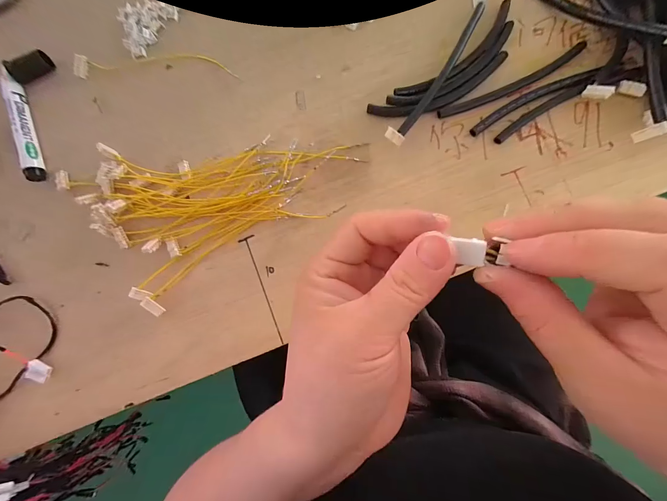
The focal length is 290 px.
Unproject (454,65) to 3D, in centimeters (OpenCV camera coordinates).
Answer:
(10.8, -16.4, 25.3)

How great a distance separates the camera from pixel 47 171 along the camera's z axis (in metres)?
0.279

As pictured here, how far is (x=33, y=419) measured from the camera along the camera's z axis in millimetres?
266

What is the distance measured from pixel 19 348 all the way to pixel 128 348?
0.371 feet

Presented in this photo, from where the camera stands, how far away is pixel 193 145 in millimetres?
275

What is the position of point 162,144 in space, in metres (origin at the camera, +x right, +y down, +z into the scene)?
(-0.164, -0.101, 0.274)

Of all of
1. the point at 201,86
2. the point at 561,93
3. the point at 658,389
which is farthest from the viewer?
the point at 201,86

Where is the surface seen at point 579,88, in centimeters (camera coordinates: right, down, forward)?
(21.3, -14.0, 24.7)

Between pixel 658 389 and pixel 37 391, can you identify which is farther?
pixel 37 391

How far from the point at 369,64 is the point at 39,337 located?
17.38 inches

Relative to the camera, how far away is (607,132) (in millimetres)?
251

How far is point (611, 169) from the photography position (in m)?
0.248

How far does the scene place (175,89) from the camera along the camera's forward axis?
0.921 ft

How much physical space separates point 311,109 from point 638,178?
29.2 centimetres

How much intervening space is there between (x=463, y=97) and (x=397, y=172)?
91 mm

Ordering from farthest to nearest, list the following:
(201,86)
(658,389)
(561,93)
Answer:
(201,86), (561,93), (658,389)

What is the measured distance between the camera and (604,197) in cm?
24.7

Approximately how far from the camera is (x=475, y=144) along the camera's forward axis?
258 millimetres

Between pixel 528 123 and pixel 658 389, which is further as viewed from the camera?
pixel 528 123

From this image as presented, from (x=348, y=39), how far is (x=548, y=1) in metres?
0.186

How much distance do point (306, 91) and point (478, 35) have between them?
0.163 metres

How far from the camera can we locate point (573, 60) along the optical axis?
0.256m
